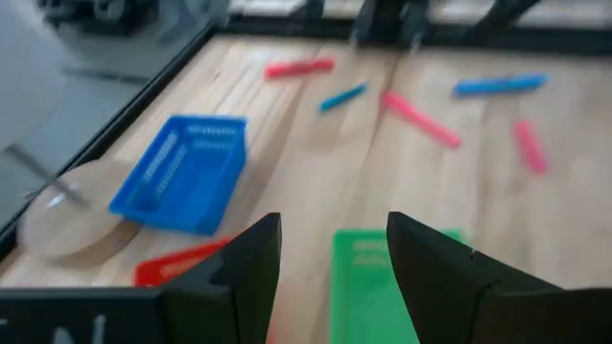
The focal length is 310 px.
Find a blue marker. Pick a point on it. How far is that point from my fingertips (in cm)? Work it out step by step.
Where the fingertips would meet: at (337, 228), depth ≈ 11.0 cm
Blue marker: at (523, 82), depth ≈ 43.8 cm
Ahead = object depth − fingertip depth = 43.8 − 11.0 = 32.8 cm
Right of the fingertips ≈ 29.7 cm
Down from the fingertips ≈ -15.1 cm
Distance = √(ahead² + right² + down²) = √(32.8² + 29.7² + (-15.1)²) = 46.8 cm
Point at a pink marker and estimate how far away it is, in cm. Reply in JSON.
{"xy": [394, 101], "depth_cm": 45.4}
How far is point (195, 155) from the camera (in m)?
0.442
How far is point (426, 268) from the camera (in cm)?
7.8
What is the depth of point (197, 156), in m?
0.441
